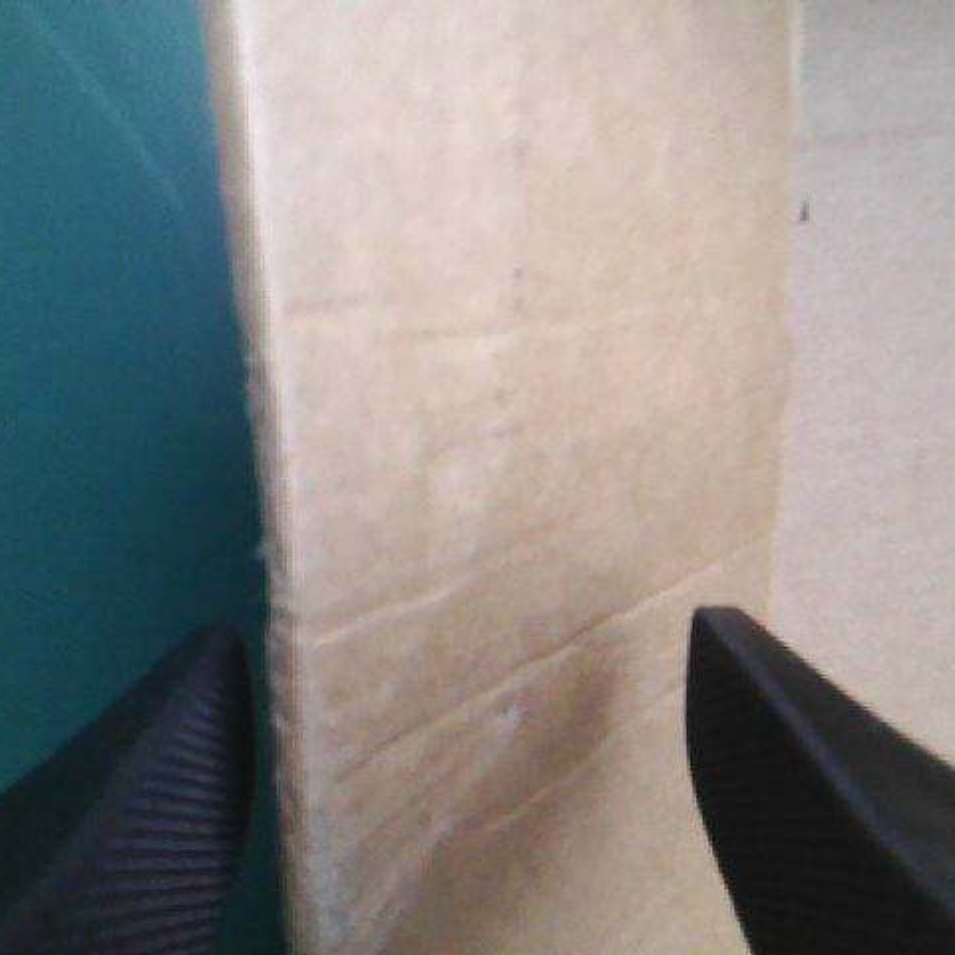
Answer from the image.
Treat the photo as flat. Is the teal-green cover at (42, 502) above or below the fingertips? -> The teal-green cover at (42, 502) appears above the fingertips in the photo.
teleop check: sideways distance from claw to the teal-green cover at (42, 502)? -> My estimate is 85 mm left.
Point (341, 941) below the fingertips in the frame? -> Yes.
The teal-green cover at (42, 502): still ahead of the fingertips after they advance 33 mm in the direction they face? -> yes
